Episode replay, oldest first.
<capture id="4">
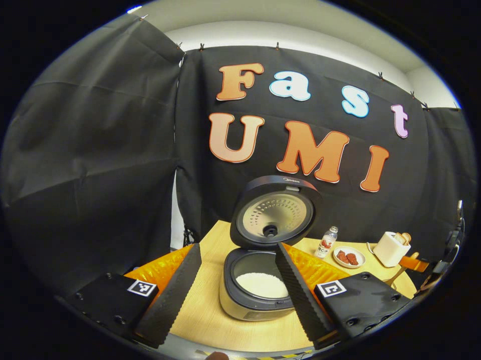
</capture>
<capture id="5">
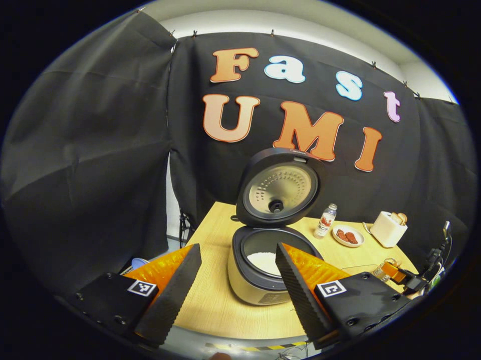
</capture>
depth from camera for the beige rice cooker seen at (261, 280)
27.0 centimetres

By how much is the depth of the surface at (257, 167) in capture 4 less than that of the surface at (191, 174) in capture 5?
17.8 centimetres

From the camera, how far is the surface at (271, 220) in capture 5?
43.3 centimetres

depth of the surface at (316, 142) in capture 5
78.0 centimetres

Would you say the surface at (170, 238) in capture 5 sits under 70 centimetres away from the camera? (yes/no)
no

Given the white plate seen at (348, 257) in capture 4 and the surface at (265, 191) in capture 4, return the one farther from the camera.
the white plate seen at (348, 257) in capture 4

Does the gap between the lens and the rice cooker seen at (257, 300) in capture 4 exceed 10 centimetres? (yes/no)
yes

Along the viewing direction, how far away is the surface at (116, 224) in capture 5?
59.4 centimetres

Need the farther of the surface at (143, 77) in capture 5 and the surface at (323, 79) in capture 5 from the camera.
the surface at (323, 79) in capture 5

